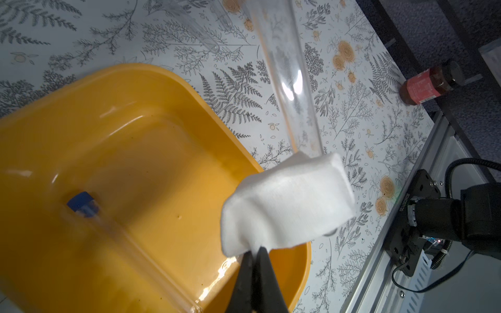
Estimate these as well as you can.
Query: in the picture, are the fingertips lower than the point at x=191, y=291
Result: no
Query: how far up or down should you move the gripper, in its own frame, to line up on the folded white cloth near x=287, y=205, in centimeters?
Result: up 2.9
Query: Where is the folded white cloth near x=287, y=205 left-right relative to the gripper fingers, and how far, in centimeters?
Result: right 1.7
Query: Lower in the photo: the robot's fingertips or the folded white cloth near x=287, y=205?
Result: the robot's fingertips
